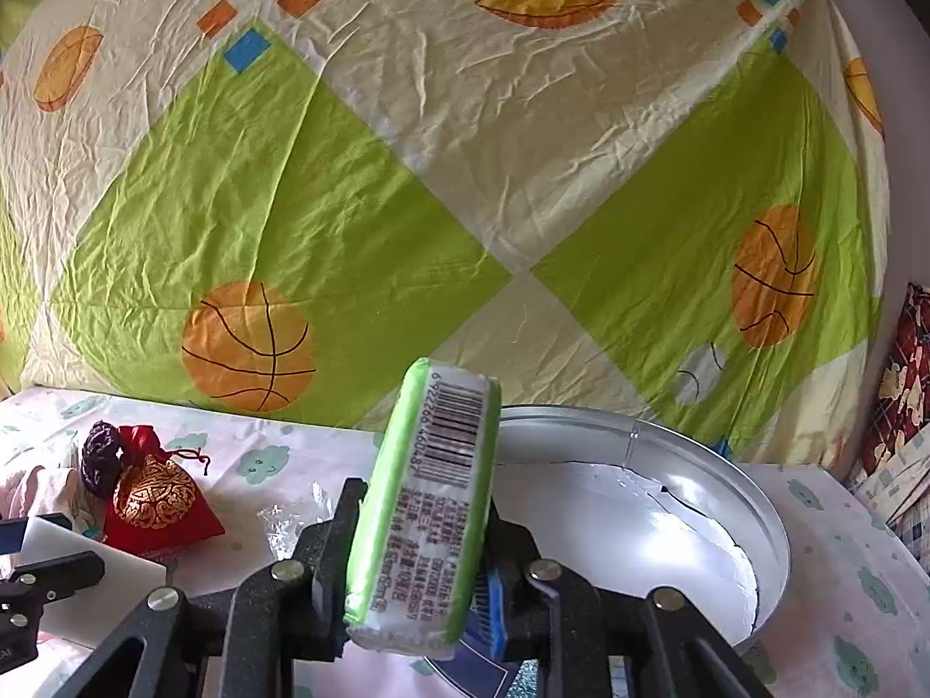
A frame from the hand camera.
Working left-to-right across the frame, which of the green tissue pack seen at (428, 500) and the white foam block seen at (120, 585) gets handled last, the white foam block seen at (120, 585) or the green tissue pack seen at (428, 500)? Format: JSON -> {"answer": "the green tissue pack"}
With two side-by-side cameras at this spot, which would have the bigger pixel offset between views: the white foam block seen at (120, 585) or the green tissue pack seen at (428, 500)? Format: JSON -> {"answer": "the green tissue pack"}
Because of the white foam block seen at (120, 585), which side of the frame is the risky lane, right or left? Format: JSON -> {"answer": "left"}
